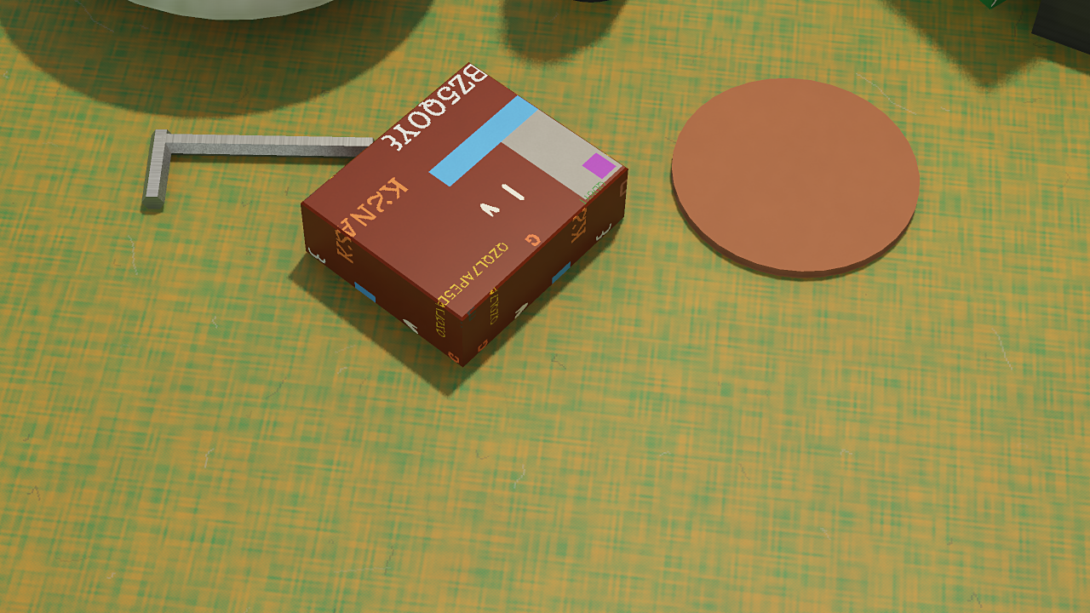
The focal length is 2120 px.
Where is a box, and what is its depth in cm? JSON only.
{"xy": [464, 212], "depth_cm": 72.5}
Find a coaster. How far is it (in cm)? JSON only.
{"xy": [794, 178], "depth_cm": 76.9}
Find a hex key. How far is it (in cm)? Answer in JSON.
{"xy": [236, 147], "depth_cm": 76.9}
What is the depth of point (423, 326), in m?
0.722
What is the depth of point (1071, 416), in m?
0.717
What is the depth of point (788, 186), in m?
0.767
